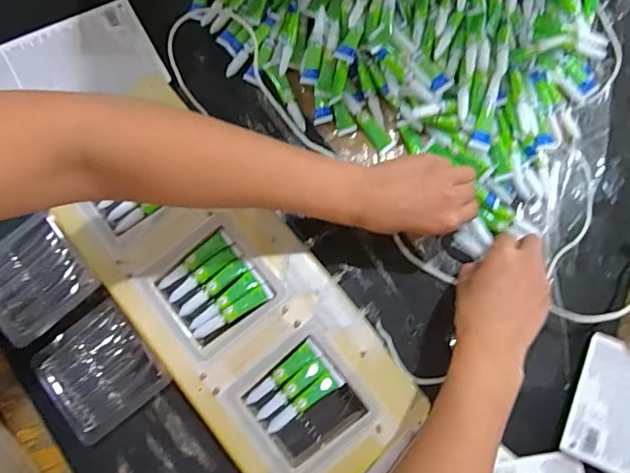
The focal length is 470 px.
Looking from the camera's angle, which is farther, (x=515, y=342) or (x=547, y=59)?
(x=547, y=59)

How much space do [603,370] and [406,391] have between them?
0.643 ft

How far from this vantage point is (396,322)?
0.48 meters

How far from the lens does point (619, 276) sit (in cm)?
48.5

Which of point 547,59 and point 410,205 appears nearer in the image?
point 410,205

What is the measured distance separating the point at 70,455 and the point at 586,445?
0.49 m

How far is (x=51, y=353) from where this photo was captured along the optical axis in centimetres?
45.3

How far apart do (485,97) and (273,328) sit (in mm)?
314

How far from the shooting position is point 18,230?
466mm

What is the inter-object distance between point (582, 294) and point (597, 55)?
25.5cm

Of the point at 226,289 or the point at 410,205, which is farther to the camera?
the point at 226,289

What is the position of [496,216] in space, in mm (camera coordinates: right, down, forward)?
(184, -21, 481)

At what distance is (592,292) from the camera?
48.1 cm

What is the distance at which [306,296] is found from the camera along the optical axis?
439 mm

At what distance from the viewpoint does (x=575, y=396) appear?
17.87 inches

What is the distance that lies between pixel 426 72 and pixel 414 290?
0.727ft

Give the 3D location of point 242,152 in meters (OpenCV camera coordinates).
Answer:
(-0.053, -0.061, 0.338)

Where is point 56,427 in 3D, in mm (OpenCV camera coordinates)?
(-257, 189, 454)

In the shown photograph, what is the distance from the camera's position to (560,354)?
0.47 metres

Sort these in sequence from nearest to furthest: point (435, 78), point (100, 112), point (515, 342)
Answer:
point (100, 112) → point (515, 342) → point (435, 78)

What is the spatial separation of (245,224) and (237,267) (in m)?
0.04

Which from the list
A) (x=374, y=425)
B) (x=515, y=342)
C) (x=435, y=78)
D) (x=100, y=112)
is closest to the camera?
(x=100, y=112)

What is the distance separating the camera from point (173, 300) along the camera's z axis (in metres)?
0.44
